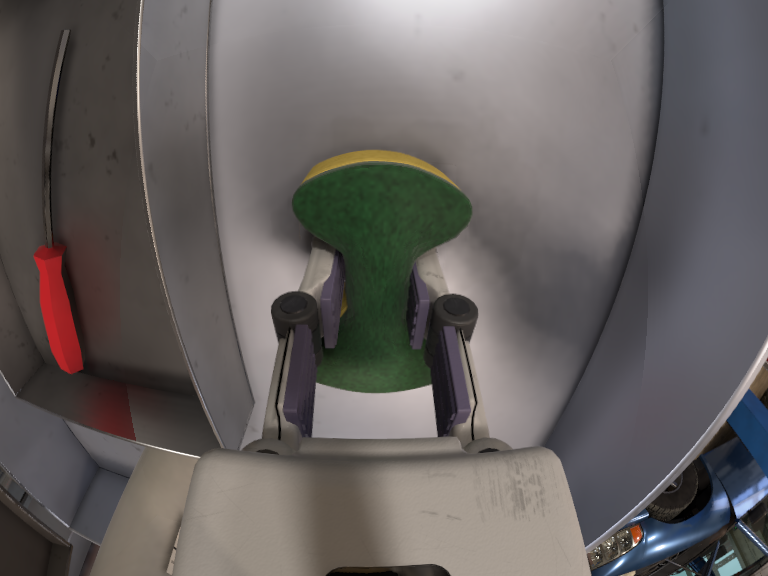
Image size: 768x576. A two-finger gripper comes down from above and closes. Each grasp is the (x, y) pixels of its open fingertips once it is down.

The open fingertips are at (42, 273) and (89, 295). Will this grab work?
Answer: Yes

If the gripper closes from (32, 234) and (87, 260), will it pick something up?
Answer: Yes

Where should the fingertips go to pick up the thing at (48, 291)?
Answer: [[38, 244], [79, 261]]

